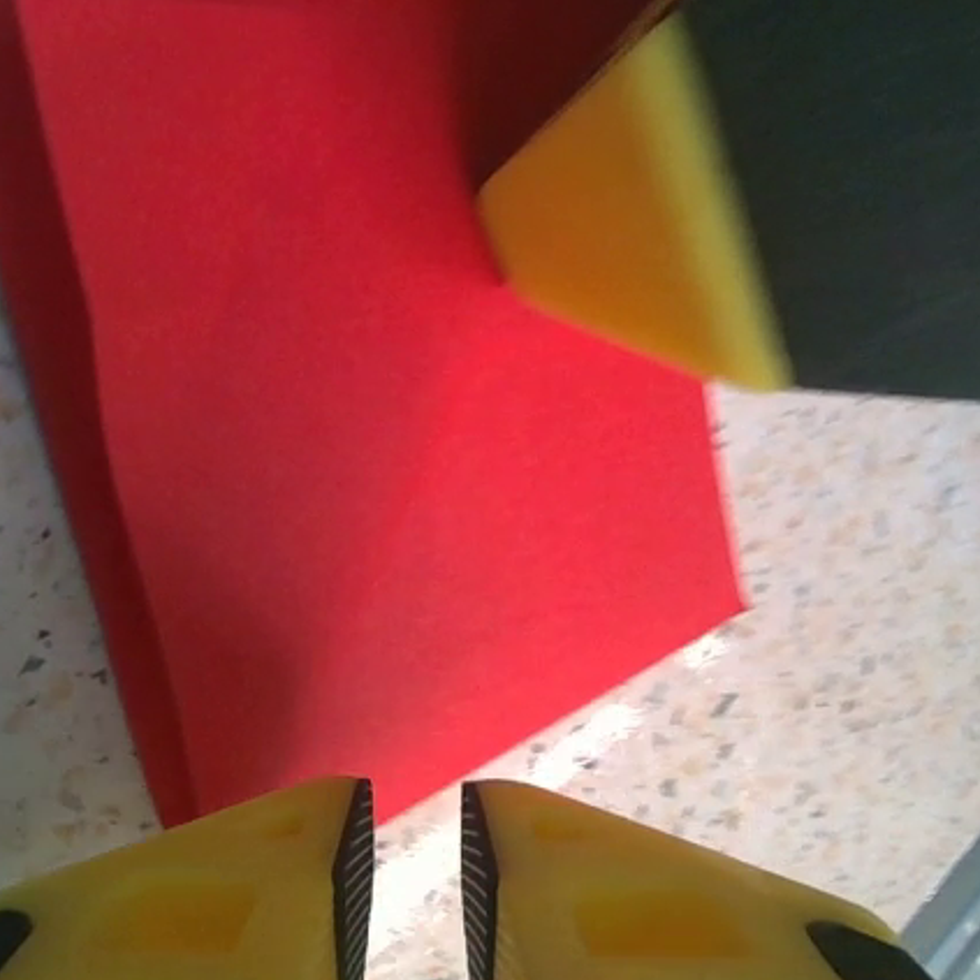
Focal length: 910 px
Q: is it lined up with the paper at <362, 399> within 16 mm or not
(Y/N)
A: N
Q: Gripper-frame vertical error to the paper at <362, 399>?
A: Go 0.034 m up.
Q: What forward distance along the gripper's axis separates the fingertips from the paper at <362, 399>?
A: It's 0.031 m.
